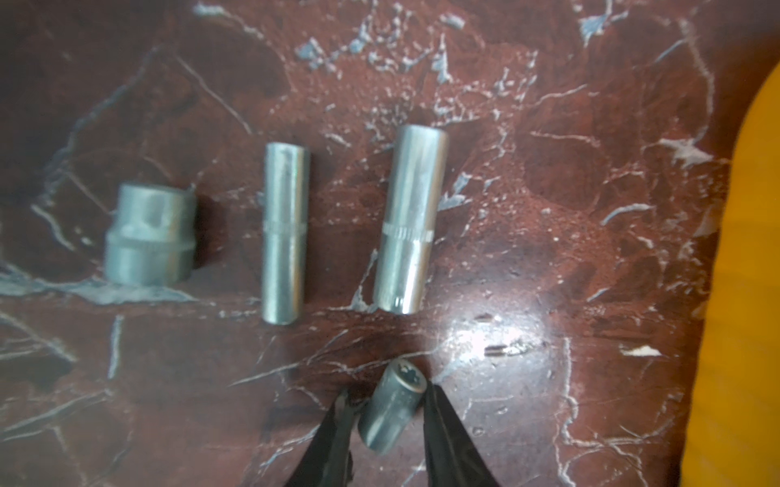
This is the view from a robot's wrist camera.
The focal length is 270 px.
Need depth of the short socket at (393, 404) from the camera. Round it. 9 cm
